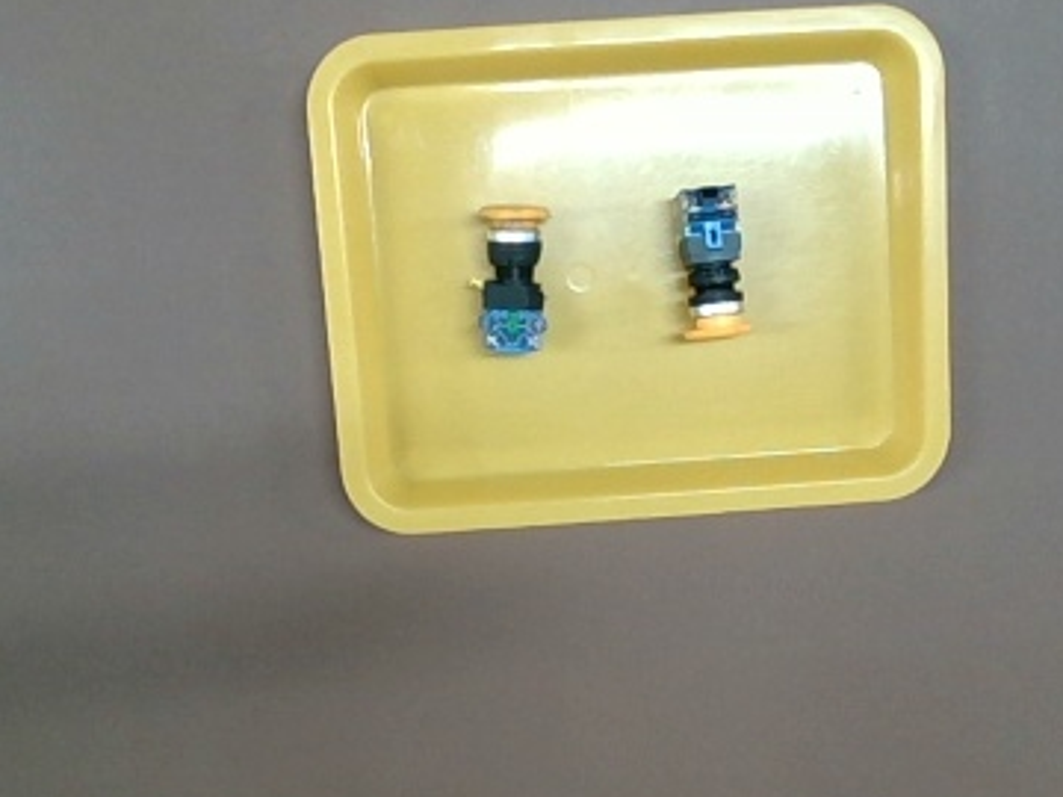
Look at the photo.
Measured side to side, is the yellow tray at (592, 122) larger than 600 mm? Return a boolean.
false
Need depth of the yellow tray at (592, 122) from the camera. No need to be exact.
I'd estimate 62 cm.
